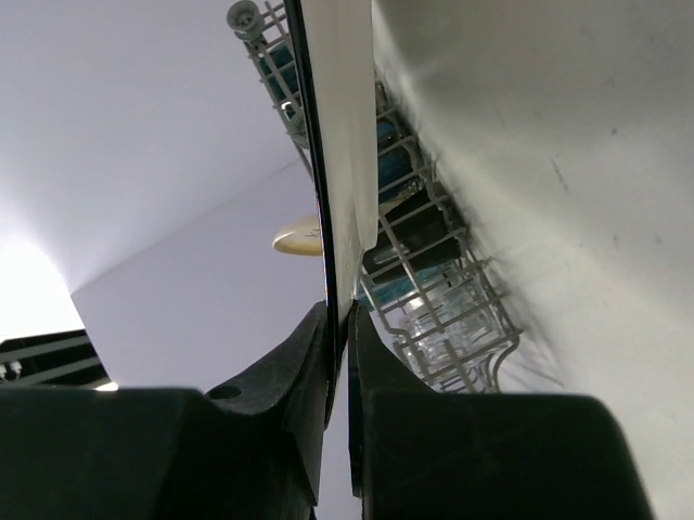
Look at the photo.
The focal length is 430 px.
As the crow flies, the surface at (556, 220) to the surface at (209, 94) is 56.0 cm.
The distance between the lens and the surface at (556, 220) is 16.3 cm.
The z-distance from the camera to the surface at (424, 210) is 33.7 cm.
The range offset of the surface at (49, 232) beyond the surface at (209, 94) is 13.9 cm.
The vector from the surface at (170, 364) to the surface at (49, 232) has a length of 47.2 cm.
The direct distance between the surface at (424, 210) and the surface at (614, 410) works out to 18.5 cm.
